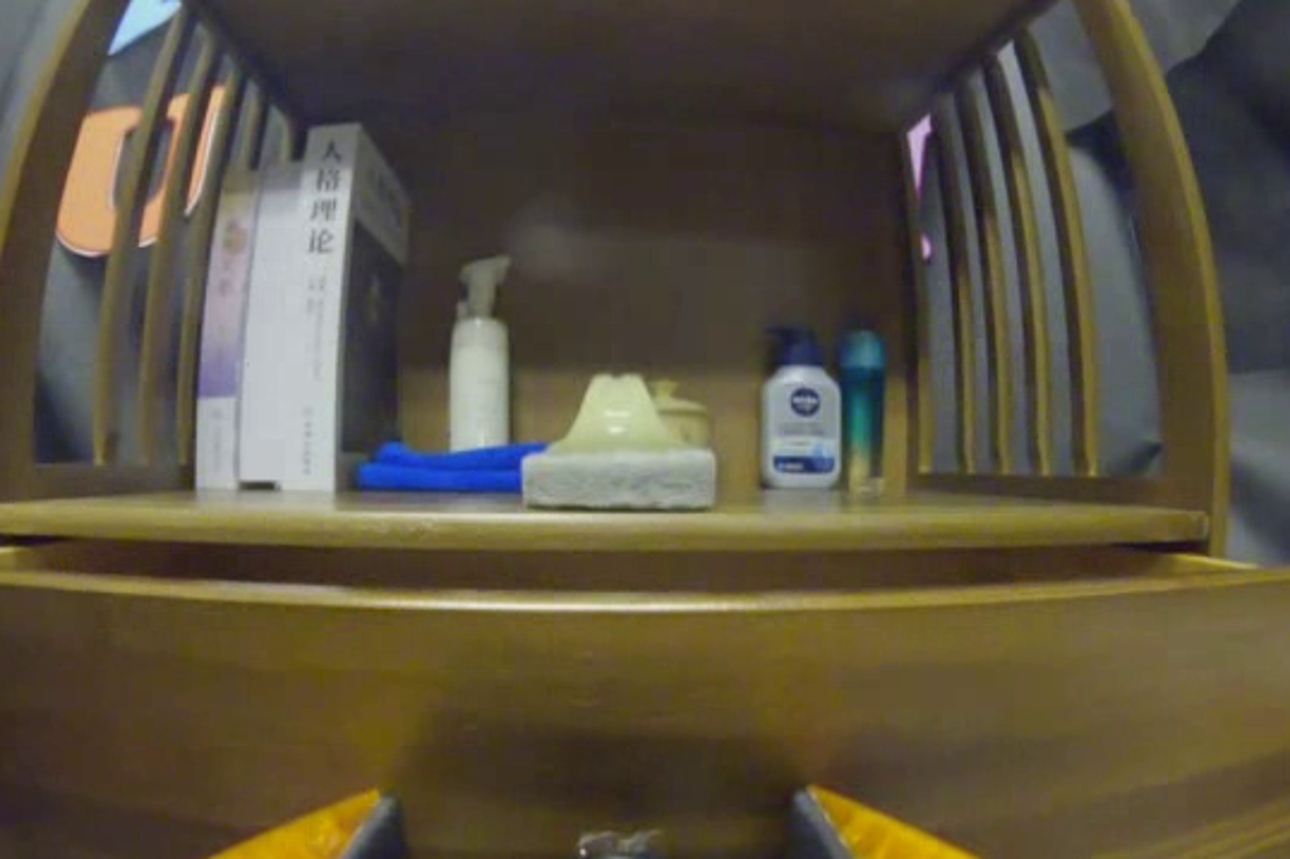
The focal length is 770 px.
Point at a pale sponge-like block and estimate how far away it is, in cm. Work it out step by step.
Location: (598, 476)
Edge pixels: (523, 478), (715, 478)
Size in pixels = 715 − 523 = 192 px
Actual size ≈ 6.9 cm
Distance from the camera = focal length × actual size / size in pixels = 770 × 6.9 / 192 = 27.7 cm
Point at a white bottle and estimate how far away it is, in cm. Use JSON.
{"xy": [480, 337], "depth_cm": 55.0}
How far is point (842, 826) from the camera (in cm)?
13.3
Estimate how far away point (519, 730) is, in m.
0.148
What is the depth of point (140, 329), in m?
0.400
